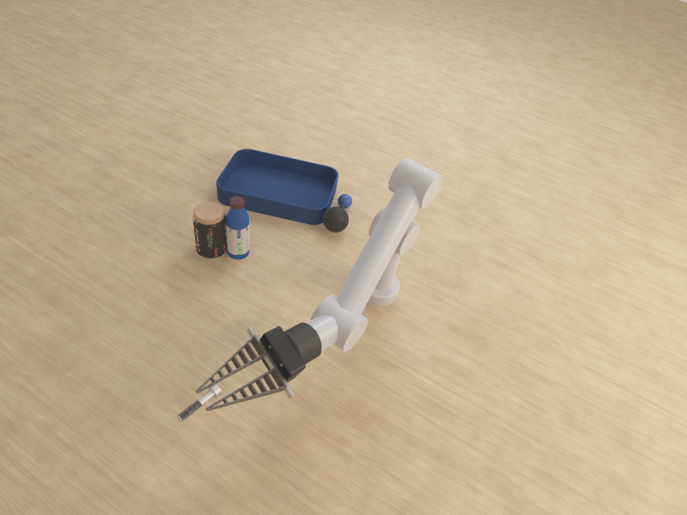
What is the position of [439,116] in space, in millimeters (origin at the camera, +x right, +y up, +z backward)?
(364, 537, -1774)

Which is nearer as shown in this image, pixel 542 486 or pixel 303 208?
pixel 542 486

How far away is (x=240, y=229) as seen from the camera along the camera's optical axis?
103.1cm

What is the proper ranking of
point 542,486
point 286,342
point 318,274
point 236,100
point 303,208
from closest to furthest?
1. point 286,342
2. point 542,486
3. point 318,274
4. point 303,208
5. point 236,100

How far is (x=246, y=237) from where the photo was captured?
1.059 meters

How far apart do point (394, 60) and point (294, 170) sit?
1.056 metres

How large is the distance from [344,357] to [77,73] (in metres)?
1.430

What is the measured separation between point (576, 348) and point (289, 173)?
875mm

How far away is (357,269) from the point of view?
0.841m

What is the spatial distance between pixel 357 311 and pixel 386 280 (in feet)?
0.673

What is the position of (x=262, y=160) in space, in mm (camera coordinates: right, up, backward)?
(-236, 283, -1357)

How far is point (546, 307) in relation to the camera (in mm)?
1120

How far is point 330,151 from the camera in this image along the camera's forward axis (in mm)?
1488

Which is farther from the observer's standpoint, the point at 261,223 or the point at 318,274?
the point at 261,223

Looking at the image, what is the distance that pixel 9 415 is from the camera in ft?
2.528

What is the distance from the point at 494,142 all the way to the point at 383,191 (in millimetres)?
572

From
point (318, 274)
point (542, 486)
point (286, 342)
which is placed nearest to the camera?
point (286, 342)

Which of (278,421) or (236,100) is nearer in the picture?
(278,421)

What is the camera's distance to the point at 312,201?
128.6cm

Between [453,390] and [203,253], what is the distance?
622 millimetres

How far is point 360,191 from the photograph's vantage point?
53.31 inches

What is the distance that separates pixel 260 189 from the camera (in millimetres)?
1293

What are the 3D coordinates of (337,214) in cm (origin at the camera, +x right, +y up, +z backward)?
(-1.6, 10.8, -116.5)
